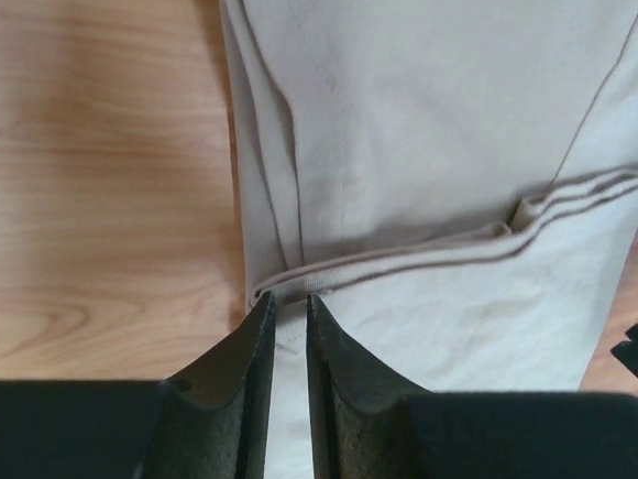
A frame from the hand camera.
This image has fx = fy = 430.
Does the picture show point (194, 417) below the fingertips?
Yes.
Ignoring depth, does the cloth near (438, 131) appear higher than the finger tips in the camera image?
Yes.
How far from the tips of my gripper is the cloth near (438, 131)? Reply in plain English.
About 3.3 inches.
